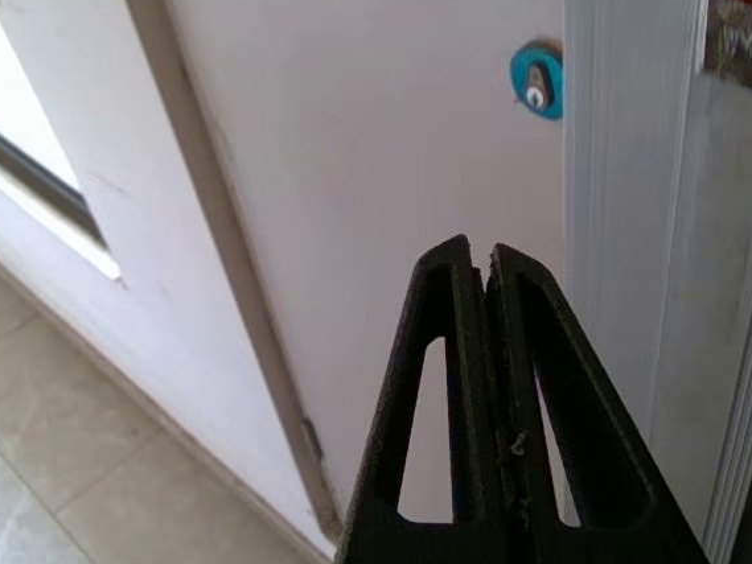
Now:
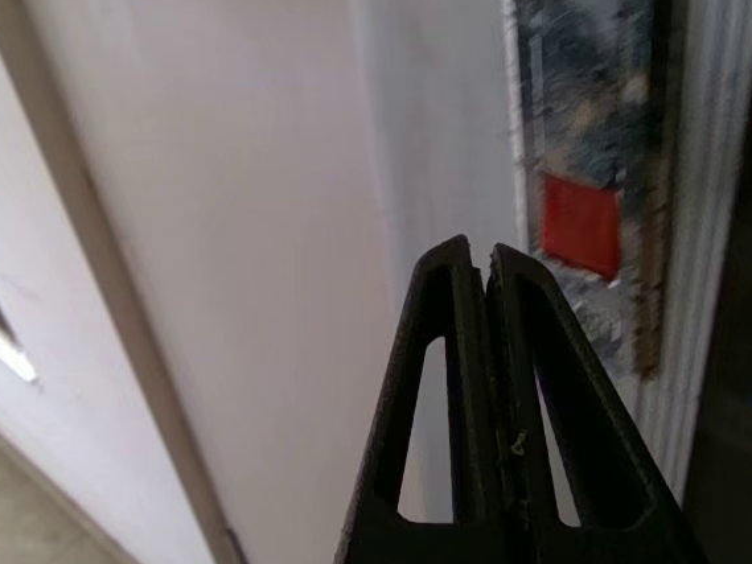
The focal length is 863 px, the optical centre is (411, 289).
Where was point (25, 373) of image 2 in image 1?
[110, 271]
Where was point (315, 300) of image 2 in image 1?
[407, 180]
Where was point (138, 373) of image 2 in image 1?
[225, 263]
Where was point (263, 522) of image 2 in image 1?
[340, 408]
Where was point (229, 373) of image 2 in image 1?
[315, 260]
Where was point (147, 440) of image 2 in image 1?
[230, 330]
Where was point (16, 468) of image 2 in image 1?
[95, 368]
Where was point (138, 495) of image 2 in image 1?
[217, 388]
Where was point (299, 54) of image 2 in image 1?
out of view
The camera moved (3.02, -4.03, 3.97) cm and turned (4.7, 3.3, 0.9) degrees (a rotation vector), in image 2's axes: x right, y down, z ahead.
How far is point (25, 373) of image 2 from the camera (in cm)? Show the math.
In image 1: (110, 271)
Lens distortion: small
Corrected for the turn = (110, 271) rotated by (-4.7, -3.3, -0.9) degrees = (53, 348)
Disparity in x = 53 − 25 = 28 px
Pixels from centre = 53 − 411 = -358 px
Depth = (focal length × move right − pixels from centre × move ahead) ÷ disparity = (863 × 3.02 − (-358) × 3.97) ÷ 28 = (2606.26 − (-1421.26)) ÷ 28 = 4027.52 ÷ 28 = 143.8 cm
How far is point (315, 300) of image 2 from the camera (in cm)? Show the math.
In image 1: (407, 180)
Lens distortion: small
Corrected for the turn = (407, 180) rotated by (-4.7, -3.3, -0.9) degrees = (356, 252)
Disparity in y = 252 − 300 = -48 px
Pixels from centre = 252 − 289 = -37 px
Depth = (focal length × move down − pixels from centre × move ahead) ÷ disparity = (863 × (-4.03) − (-37) × 3.97) ÷ (-48) = (-3477.89 − (-146.89)) ÷ (-48) = -3331 ÷ (-48) = 69.4 cm
